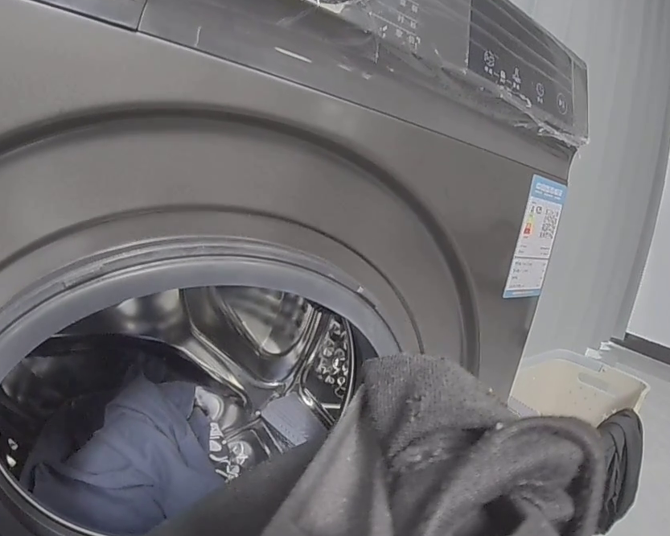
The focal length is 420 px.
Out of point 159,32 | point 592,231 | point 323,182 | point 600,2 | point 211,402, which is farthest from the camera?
point 592,231

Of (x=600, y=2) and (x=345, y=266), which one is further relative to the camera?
(x=600, y=2)

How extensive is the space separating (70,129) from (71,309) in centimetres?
8.5

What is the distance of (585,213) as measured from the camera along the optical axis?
4.885ft

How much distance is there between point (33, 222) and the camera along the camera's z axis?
0.581 ft

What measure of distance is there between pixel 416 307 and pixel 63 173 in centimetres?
24.3

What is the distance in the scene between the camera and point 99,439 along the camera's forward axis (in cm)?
41.6

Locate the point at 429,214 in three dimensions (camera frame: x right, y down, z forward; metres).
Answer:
(0.065, -0.036, 0.282)

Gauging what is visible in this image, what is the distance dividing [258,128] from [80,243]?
0.349ft

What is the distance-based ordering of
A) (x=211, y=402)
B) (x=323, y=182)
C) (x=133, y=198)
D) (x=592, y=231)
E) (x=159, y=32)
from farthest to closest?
(x=592, y=231)
(x=211, y=402)
(x=323, y=182)
(x=133, y=198)
(x=159, y=32)

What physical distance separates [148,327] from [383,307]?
13.54 inches

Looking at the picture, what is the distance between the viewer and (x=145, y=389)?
0.473m

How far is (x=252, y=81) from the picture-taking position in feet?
0.624

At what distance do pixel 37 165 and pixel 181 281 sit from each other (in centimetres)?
8.8

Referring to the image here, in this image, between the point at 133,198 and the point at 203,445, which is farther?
the point at 203,445

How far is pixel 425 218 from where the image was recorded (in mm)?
282

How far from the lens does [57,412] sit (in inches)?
19.08

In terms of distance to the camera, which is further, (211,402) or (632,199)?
(632,199)

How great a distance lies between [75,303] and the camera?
192 millimetres

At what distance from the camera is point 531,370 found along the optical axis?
93.0 cm

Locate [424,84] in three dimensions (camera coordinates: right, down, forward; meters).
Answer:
(0.055, -0.113, 0.237)

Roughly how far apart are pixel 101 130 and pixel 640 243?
8.129 ft

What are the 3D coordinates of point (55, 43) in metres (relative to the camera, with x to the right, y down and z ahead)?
(-0.123, -0.087, 0.144)
